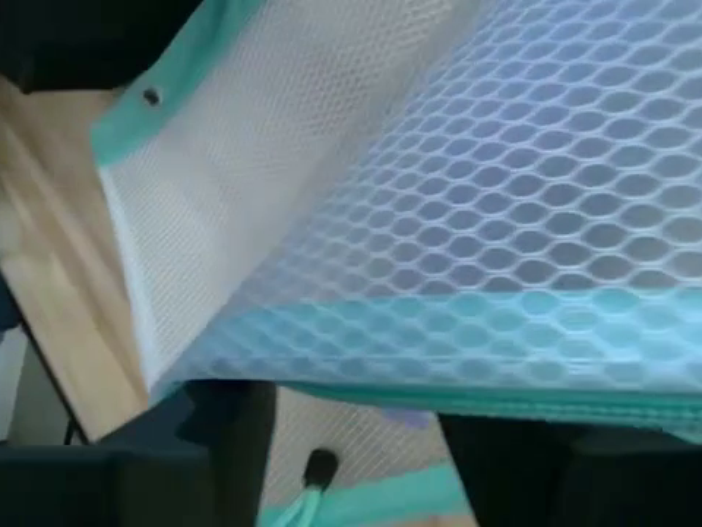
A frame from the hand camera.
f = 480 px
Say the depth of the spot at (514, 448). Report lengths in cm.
7.2 cm
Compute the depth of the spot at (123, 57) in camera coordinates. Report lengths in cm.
21.9 cm
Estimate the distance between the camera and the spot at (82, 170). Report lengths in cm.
31.3 cm
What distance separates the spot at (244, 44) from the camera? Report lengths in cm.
20.7 cm
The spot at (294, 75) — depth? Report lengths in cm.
19.4 cm
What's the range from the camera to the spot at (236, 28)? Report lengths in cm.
20.9 cm
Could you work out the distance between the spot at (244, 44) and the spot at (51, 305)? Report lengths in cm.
29.2 cm
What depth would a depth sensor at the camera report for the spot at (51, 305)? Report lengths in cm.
37.2 cm
